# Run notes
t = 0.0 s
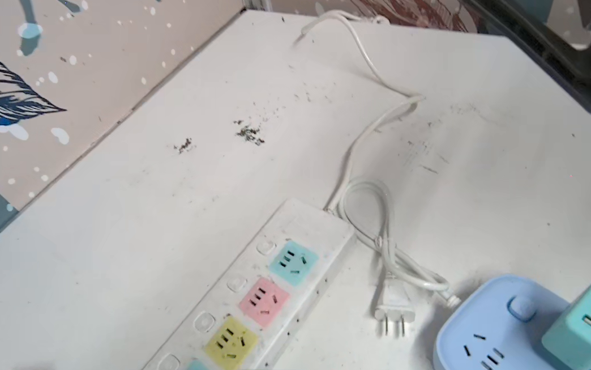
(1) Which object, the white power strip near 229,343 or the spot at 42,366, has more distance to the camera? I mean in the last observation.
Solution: The spot at 42,366 is deeper.
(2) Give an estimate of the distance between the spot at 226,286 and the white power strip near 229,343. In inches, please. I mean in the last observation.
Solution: The distance is about 2.0 inches.
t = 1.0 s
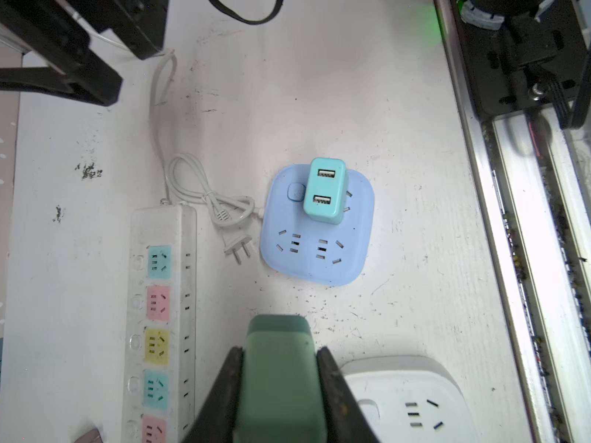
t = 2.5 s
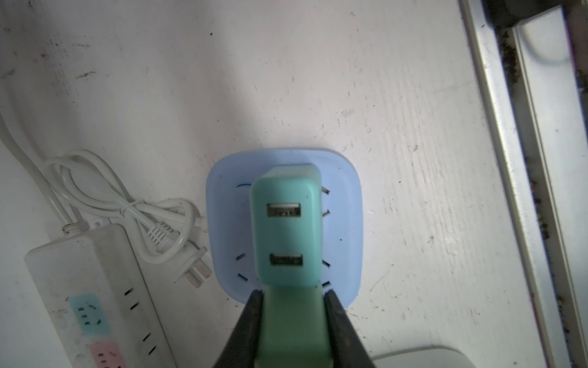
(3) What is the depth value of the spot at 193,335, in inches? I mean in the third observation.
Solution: Maybe 7.7 inches.
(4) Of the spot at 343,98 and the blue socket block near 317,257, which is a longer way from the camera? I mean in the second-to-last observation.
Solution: The spot at 343,98 is farther.
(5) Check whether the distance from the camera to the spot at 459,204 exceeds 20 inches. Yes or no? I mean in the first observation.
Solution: no
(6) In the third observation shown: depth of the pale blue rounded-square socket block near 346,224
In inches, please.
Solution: It's about 4.6 inches away.
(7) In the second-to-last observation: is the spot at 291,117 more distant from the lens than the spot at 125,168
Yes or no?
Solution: no
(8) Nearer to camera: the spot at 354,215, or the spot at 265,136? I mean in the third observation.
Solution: It's the spot at 354,215.
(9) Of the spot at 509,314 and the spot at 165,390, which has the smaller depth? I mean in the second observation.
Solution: The closer one is the spot at 509,314.
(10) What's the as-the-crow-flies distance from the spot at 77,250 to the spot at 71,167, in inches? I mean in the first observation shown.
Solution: I get 7.9 inches.
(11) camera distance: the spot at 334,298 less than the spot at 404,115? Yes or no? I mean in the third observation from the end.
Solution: yes
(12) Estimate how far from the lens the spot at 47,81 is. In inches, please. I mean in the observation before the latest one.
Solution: Roughly 4.5 inches from the viewpoint.
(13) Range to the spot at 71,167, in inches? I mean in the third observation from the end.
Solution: Approximately 22.8 inches.
